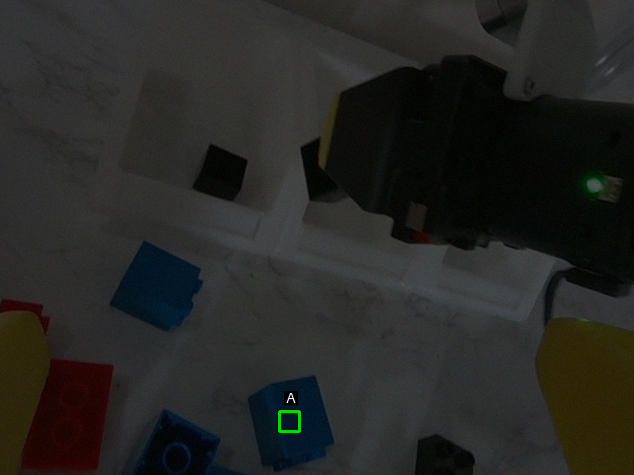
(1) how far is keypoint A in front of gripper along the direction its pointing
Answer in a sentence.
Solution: Keypoint A lies ahead of the gripper tips, along the gripper axis, by 10.0 cm.
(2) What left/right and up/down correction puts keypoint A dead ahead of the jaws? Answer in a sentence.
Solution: The alignment correction needed for keypoint A in the gripper's own frame is 0.1 cm to the left and 16.9 cm down.
